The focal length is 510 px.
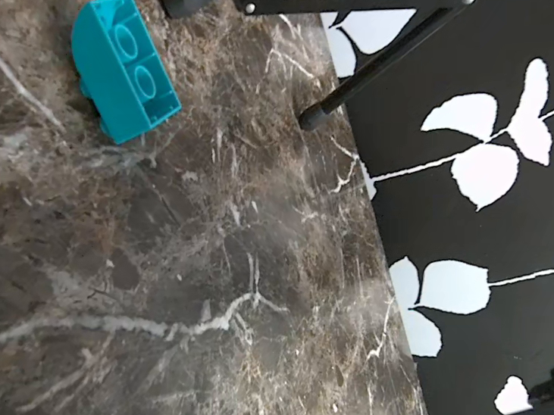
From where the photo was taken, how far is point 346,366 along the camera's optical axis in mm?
424

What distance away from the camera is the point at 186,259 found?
24.7 cm

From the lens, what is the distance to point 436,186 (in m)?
0.726

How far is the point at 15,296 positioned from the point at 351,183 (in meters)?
0.486

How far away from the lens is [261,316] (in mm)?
306

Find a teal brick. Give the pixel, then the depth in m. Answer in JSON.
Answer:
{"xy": [126, 67], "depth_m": 0.217}

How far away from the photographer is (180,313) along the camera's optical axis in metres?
0.231

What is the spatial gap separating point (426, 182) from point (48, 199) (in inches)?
24.53

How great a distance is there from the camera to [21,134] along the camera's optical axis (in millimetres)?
176

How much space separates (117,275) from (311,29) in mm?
484

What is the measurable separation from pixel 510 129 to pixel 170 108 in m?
0.578

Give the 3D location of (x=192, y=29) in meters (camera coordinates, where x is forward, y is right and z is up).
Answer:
(0.326, -0.053, 0.100)

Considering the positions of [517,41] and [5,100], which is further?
[517,41]

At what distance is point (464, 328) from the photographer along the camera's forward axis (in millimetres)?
726

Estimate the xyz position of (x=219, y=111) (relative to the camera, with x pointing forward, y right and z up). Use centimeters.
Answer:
(32.9, -3.8, 5.5)

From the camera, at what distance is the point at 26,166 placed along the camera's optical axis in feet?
0.572

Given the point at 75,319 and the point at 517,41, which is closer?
the point at 75,319

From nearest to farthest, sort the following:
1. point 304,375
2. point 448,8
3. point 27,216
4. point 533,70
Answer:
1. point 27,216
2. point 304,375
3. point 448,8
4. point 533,70
